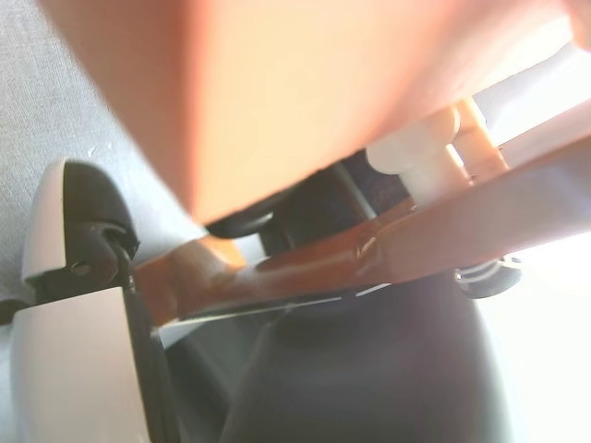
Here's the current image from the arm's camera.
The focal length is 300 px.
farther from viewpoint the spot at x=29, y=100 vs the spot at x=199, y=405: the spot at x=199, y=405
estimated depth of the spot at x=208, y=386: 73 centimetres
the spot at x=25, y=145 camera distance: 12 centimetres
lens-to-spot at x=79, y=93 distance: 11 centimetres
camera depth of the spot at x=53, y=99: 11 centimetres
